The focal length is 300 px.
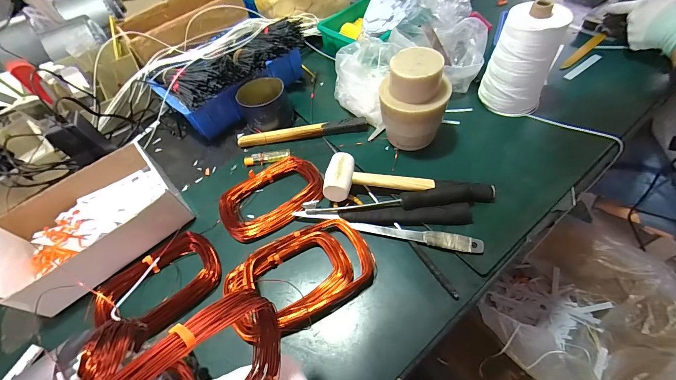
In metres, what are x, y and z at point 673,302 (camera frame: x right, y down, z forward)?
(0.709, 0.237, 0.626)

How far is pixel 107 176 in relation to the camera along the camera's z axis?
550 millimetres

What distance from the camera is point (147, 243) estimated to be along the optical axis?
1.559 ft

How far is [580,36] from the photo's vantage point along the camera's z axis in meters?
0.733

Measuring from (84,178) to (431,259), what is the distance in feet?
1.985

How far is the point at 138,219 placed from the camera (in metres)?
0.440

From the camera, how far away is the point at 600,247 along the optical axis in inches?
28.10

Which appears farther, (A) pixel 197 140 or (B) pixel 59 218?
(A) pixel 197 140

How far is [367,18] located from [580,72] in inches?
18.61

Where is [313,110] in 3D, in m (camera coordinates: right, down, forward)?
(-0.054, -0.172, 0.644)

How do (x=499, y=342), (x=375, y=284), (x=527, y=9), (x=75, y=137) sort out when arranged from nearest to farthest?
(x=375, y=284) < (x=527, y=9) < (x=75, y=137) < (x=499, y=342)

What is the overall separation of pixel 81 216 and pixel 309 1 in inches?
27.10

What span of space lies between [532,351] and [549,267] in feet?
1.074

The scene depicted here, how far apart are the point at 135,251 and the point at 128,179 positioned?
0.556 feet

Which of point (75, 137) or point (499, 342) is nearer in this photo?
point (75, 137)

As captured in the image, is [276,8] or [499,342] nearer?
[499,342]

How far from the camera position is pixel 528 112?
56.6 centimetres

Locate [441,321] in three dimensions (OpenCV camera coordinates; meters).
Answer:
(0.132, 0.167, 0.377)

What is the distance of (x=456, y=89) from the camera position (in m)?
0.629

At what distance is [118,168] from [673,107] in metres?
1.205

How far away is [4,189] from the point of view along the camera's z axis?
0.569 meters

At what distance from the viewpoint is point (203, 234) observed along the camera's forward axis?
49.8 centimetres

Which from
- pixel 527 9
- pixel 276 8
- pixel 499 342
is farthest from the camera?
pixel 276 8
